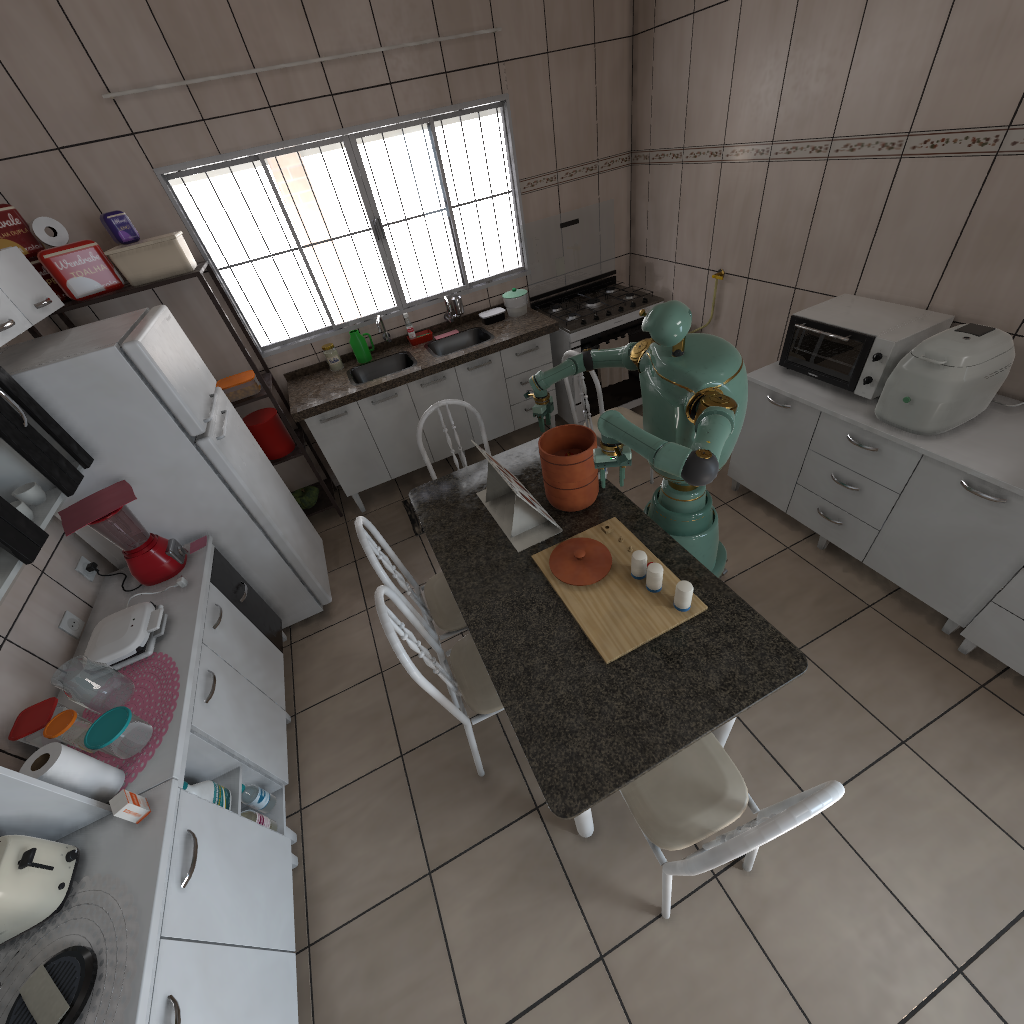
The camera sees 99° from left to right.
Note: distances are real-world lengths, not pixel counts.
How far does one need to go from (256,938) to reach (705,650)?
1532 millimetres

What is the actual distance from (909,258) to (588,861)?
2755 millimetres

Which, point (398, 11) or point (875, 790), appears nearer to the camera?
point (875, 790)

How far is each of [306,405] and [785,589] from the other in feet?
9.21

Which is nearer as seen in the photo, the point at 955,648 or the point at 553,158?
the point at 955,648

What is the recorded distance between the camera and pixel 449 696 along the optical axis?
2.04m

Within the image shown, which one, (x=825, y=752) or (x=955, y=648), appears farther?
(x=955, y=648)

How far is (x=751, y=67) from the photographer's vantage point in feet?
6.98

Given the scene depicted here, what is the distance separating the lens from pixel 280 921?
4.511ft

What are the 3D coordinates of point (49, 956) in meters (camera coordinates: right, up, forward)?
(-0.998, -0.959, 0.934)

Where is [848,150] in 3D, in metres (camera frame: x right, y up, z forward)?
(1.486, 1.596, 1.911)

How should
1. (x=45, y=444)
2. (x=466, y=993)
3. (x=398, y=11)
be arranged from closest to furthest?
(x=466, y=993) → (x=45, y=444) → (x=398, y=11)

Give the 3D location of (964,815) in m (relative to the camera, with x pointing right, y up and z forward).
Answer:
(1.504, -1.009, 1.438)

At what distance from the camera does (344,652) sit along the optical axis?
7.615 feet

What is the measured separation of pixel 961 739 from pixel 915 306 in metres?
1.78

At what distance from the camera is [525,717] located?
1.16 meters

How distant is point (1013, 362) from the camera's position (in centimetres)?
170.5

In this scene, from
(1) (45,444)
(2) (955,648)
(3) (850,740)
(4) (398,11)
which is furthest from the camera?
(4) (398,11)

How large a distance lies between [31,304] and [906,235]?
3.56 metres

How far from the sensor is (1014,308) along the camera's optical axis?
164.4 centimetres

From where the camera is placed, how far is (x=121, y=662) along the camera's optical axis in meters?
1.47

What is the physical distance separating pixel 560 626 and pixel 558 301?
110.27 inches

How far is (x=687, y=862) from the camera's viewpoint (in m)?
0.82
